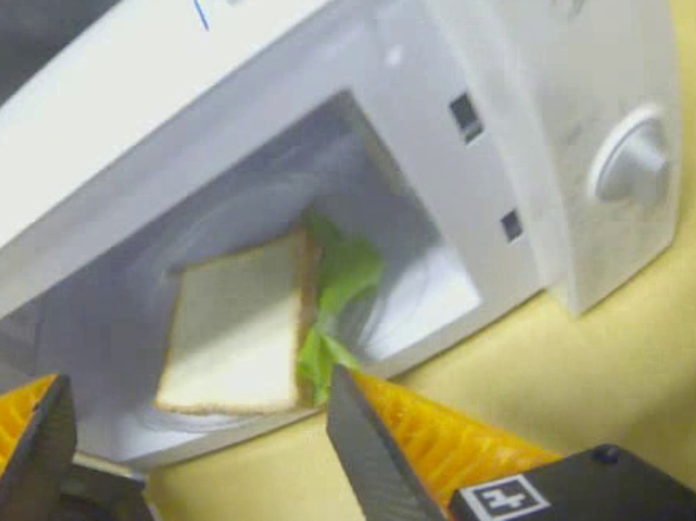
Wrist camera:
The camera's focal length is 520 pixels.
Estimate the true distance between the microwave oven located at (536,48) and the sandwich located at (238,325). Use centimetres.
about 24.8 centimetres
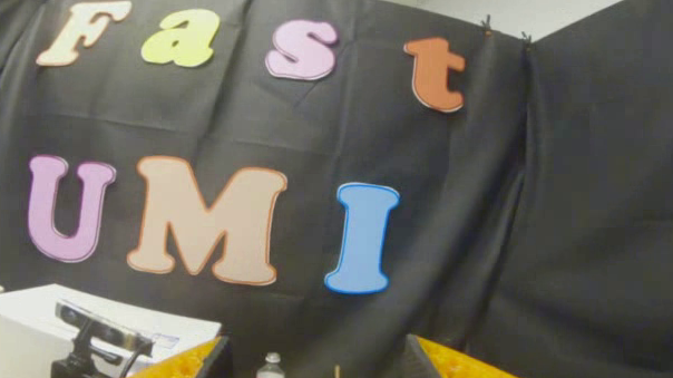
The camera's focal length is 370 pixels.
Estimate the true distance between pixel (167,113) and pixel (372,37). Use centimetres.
about 68.9 centimetres
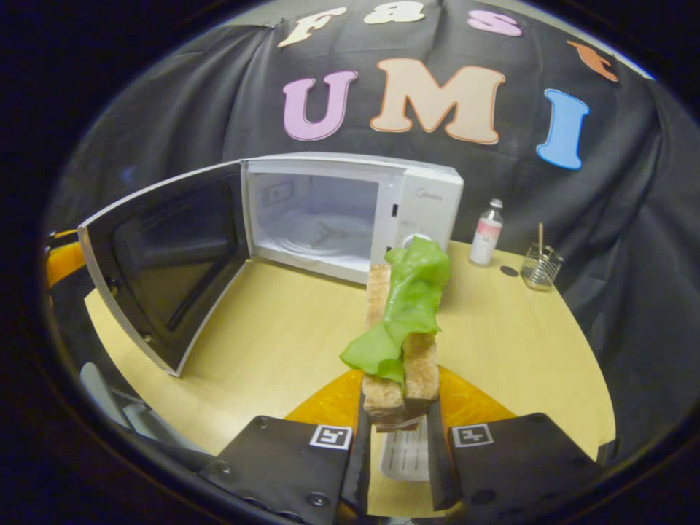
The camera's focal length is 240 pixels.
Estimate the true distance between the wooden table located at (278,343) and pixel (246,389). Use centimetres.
about 10.0 centimetres
